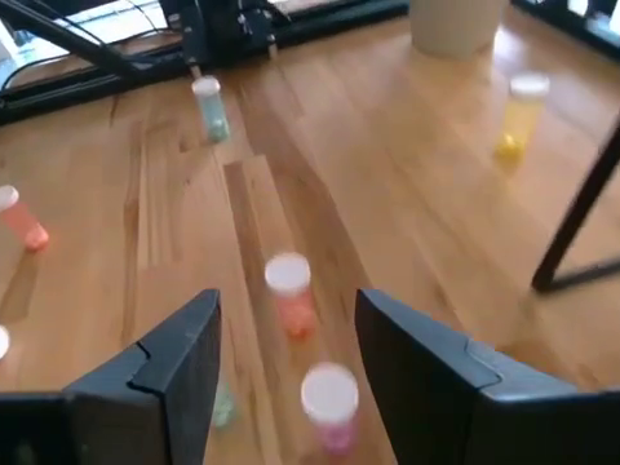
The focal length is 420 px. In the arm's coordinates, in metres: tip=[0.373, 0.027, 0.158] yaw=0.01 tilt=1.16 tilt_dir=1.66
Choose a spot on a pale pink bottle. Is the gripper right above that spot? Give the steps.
Pale pink bottle: pixel (4, 204)
Where the gripper would land: below the image
Offset right in the image ≈ -0.242 m
Offset up in the image ≈ 0.200 m
Image right, in the arm's axes = (cos(yaw), sin(yaw)) = (cos(0.01), sin(0.01)) = (1.000, 0.010)
Image up, in the arm's axes = (-sin(yaw), cos(yaw)) = (-0.010, 1.000)
Move = offset right × image right + offset up × image up = -0.242 × (1.000, 0.010) + 0.200 × (-0.010, 1.000) = (-0.244, 0.198) m
Goal = tip + move = (0.373, 0.027) + (-0.244, 0.198) = (0.129, 0.225) m
Distance to move = √((-0.244)² + 0.198²) = 0.314 m
Lined up (within 0.02 m)? 0.314 ≥ 0.02, so no
